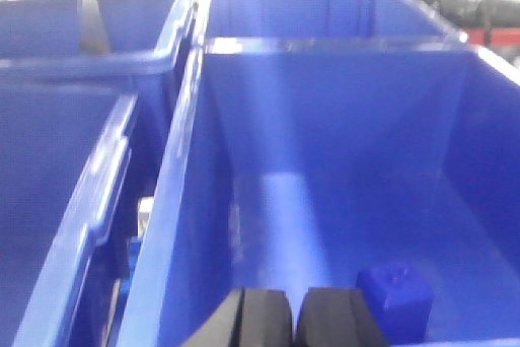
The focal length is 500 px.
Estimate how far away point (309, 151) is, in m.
0.664
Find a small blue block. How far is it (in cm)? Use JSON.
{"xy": [398, 296], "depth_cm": 37.7}
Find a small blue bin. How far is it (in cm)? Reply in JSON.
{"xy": [245, 10], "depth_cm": 100.8}
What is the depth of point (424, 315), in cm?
39.2
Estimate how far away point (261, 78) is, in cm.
60.7
